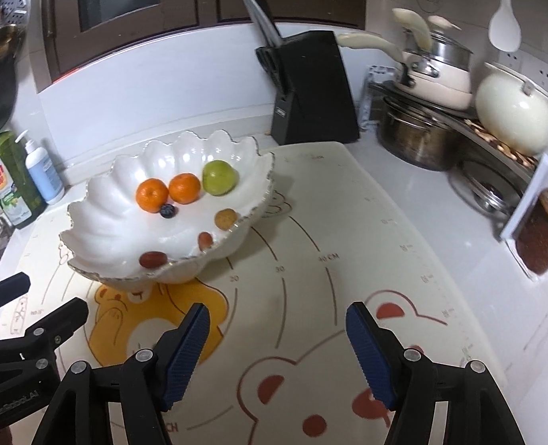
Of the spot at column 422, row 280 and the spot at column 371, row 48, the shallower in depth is the spot at column 422, row 280.
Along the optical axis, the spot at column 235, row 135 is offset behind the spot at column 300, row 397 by thirty-four centimetres.
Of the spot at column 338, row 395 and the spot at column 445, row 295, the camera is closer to the spot at column 338, row 395.
